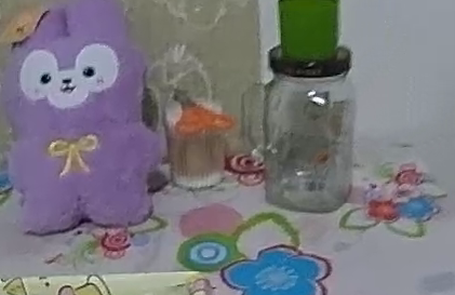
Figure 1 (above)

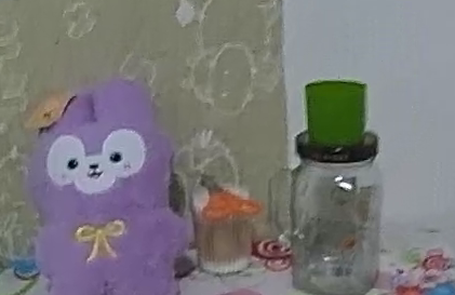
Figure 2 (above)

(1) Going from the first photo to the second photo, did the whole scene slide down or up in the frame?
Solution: down
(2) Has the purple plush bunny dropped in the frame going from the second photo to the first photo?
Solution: no
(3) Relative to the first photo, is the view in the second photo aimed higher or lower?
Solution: higher
